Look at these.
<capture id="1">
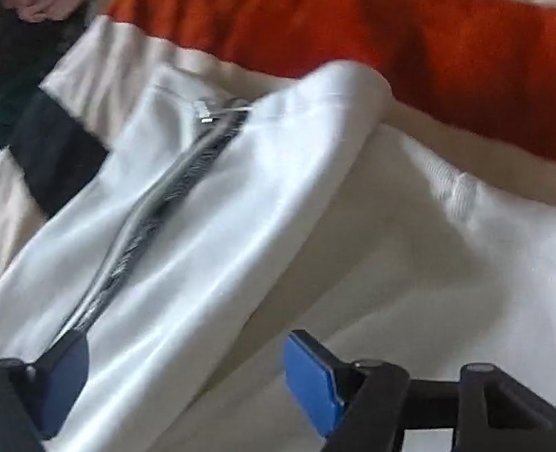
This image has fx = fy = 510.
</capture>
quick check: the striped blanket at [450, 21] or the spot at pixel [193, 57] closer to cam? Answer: Should be the striped blanket at [450, 21].
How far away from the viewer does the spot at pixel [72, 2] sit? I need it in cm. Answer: 106 centimetres.
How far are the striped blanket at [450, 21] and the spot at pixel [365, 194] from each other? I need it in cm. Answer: Looks like 12 centimetres.
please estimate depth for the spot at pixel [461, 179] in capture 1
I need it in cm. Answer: It's about 18 centimetres away.
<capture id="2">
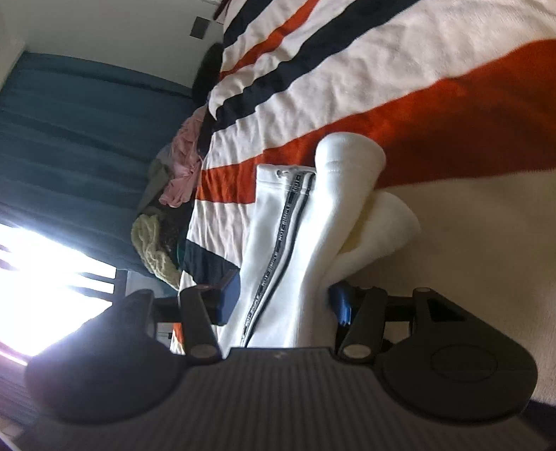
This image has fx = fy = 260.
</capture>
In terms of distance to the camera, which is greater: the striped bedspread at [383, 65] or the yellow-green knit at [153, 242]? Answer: Probably the yellow-green knit.
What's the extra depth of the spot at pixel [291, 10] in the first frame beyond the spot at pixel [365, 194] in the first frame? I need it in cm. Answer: 15 centimetres farther.
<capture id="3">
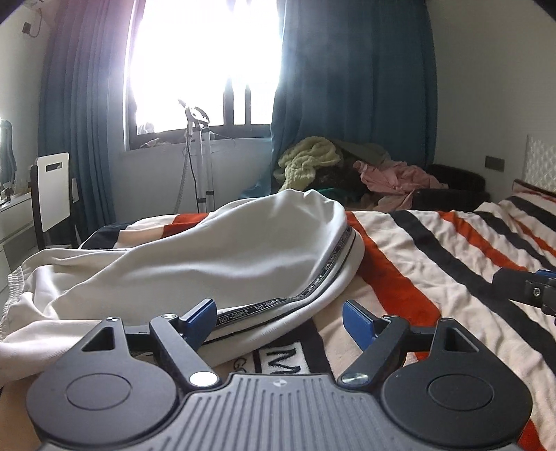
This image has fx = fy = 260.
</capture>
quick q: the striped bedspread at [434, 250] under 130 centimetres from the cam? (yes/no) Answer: Yes
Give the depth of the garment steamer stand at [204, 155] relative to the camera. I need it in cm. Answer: Looks like 160 centimetres.
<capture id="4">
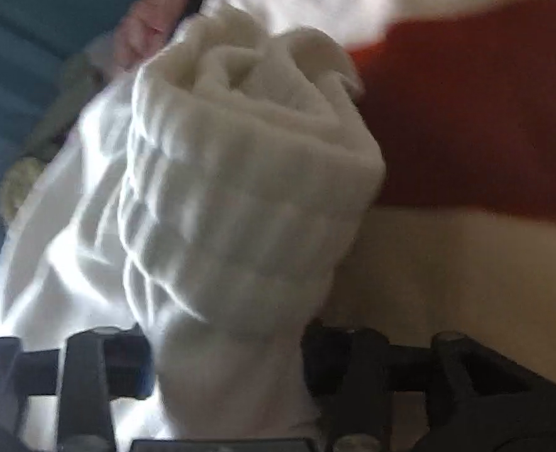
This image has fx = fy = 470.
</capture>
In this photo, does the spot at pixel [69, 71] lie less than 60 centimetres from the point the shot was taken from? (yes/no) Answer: No
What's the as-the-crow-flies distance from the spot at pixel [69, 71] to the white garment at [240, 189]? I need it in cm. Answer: Estimated: 147 centimetres.
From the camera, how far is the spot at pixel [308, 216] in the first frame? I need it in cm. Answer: Looks like 21 centimetres.
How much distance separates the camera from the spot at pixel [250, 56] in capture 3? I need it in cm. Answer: About 157 centimetres from the camera.
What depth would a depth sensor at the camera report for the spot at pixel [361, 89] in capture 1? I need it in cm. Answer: It's 21 centimetres away.
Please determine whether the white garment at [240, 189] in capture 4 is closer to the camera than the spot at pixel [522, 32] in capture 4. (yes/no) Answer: Yes
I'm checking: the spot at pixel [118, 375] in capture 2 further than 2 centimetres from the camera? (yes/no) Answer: Yes
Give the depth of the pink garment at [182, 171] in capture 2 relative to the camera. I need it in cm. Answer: About 131 centimetres from the camera.
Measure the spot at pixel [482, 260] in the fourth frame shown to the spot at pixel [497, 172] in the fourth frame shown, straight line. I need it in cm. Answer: About 3 centimetres, straight-line.
